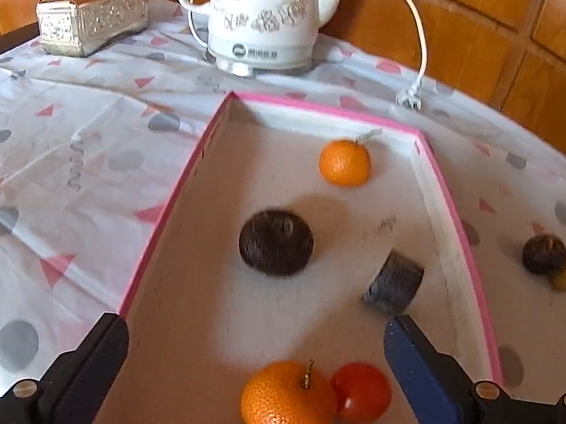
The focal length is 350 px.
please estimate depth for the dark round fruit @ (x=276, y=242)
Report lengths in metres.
0.186
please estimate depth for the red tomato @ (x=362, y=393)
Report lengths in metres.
0.130
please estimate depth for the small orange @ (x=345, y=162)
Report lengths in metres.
0.244
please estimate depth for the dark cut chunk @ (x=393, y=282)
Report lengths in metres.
0.170
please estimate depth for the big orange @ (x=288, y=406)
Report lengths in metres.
0.114
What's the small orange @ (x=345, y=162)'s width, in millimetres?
41
